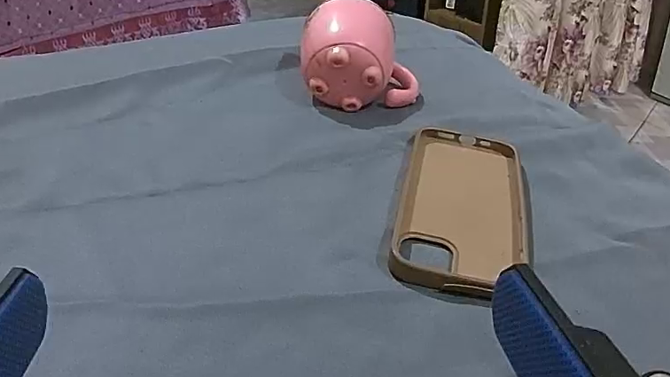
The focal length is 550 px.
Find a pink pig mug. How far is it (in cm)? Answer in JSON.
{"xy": [346, 42], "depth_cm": 40.3}
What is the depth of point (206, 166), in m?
0.351
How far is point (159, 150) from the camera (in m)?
0.365
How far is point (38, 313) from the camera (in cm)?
10.2
